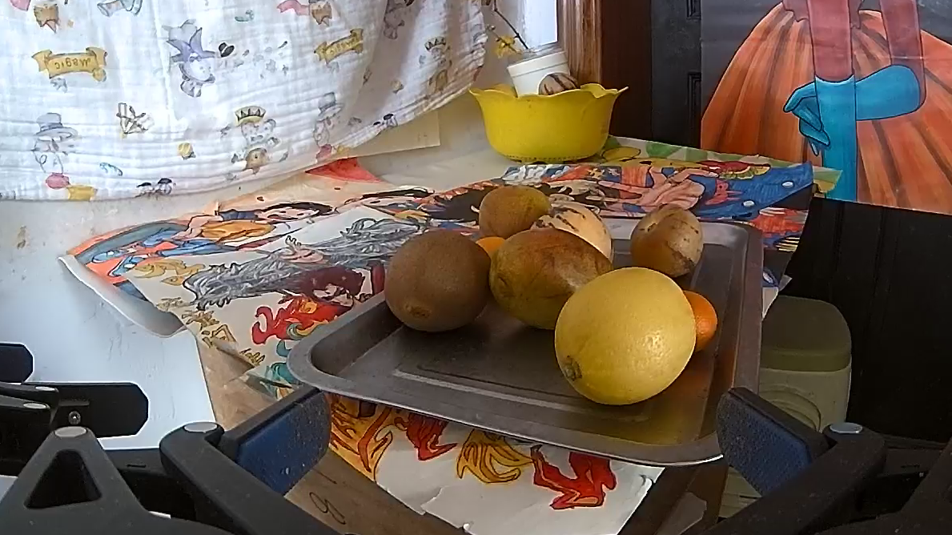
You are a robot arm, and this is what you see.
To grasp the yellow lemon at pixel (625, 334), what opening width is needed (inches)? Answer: About 2.2 in.
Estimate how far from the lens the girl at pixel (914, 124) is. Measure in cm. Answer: Its depth is about 86.2 cm.
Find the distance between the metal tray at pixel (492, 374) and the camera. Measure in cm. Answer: Estimated at 27.0 cm.
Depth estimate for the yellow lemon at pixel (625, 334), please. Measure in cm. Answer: Approximately 22.1 cm.
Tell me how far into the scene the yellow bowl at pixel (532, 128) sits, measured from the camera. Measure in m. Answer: 0.769 m or so.
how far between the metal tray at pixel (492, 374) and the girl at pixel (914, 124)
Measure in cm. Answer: 95.1 cm or so.
